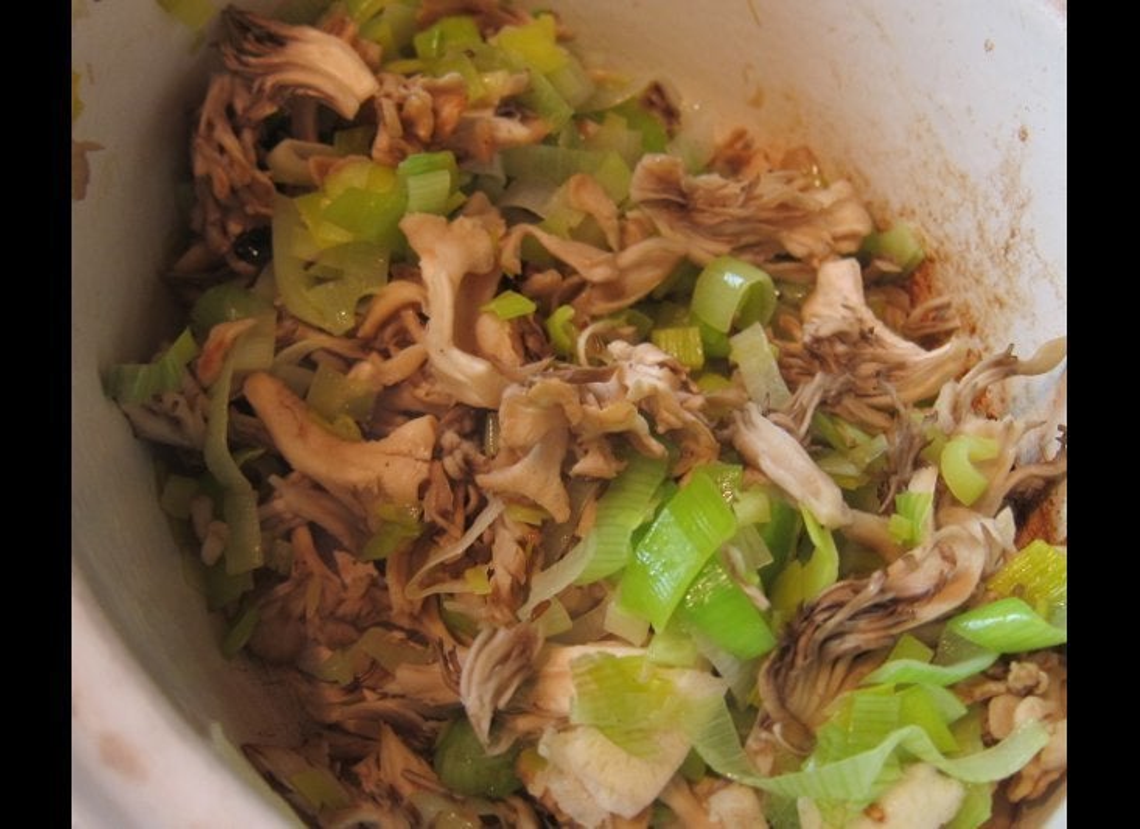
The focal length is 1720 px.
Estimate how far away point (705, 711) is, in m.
0.303
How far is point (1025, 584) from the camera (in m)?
0.306
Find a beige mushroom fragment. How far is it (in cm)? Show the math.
Pixel: (344, 458)
Edge pixels: (246, 397), (423, 482)
Span in pixels = sqrt((423 - 246)**2 + (482 - 397)**2) = 196 px
True span ~ 3.7 cm
Distance = focal length * true span / span in pixels = 1720 * 3.7 / 196 = 32.5 cm
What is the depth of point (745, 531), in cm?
31.3
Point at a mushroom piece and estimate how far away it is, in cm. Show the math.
Pixel: (868, 626)
Edge pixels: (765, 710), (993, 520)
Span in pixels = sqrt((993 - 765)**2 + (710 - 520)**2) = 297 px
True span ~ 5.2 cm
Distance = focal length * true span / span in pixels = 1720 * 5.2 / 297 = 30.1 cm
